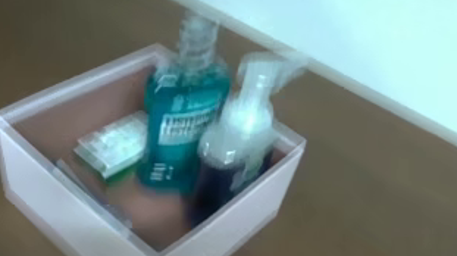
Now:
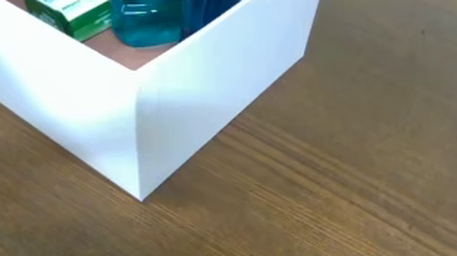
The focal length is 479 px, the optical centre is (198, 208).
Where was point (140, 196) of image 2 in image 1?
out of view
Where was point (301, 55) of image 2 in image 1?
[275, 214]
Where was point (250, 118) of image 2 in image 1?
out of view
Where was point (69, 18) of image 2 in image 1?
[105, 176]
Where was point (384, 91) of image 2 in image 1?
[333, 250]
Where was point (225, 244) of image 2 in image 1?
out of view
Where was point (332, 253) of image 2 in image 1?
out of view
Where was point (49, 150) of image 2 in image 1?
out of view
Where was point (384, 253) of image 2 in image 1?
out of view
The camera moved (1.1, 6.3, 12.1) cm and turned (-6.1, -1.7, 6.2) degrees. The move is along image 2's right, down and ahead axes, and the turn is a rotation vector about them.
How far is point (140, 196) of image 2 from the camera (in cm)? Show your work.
Same point in image 1: out of view, so can't triangulate
Estimated depth: about 27.8 cm
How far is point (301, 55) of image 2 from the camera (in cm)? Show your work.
Same point in image 1: (275, 214)
Lens distortion: small
Corrected for the turn = (275, 214) rotated by (6.1, 1.7, -6.2) degrees = (288, 154)
Shift in y = 154 - 55 = 99 px
Pixels from centre = 154 - 208 = -54 px
Depth = (focal length * move down - pixels from centre * move ahead) / shift = (479 * 6.3 - (-54) * 12.1) / 99 = (3017.7 - (-653.4)) / 99 = 3671.1 / 99 = 37.1 cm
